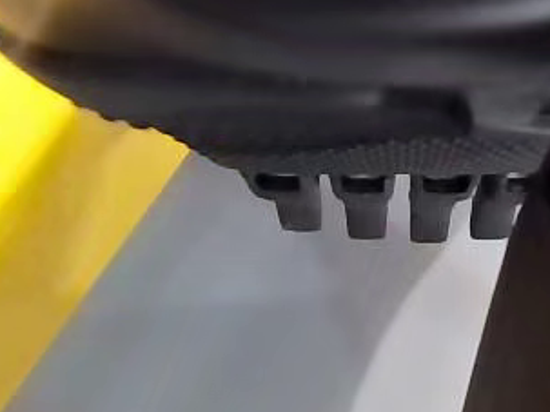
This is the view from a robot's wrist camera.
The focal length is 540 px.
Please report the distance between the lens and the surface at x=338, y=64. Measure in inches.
Around 2.1 in

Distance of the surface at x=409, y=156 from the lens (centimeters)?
Around 7.4 cm

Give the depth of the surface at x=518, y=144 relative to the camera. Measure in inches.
Around 2.5 in

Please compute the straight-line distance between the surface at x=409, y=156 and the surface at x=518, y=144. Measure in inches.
Around 0.6 in

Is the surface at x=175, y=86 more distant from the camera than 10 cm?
No

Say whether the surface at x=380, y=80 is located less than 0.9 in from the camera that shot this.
No

